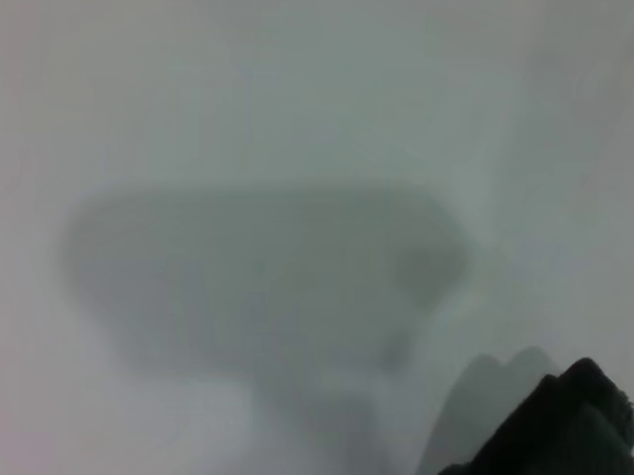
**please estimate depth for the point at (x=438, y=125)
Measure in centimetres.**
Around 22.6 cm.

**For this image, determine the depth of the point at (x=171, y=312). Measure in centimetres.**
21.9 cm, roughly.

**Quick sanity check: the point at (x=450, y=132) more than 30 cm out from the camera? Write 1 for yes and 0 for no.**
0

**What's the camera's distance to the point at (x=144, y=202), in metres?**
Approximately 0.225 m.

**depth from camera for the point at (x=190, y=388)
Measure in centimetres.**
Close to 21.4 cm.

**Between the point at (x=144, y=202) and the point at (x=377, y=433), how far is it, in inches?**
Approximately 3.5 in.

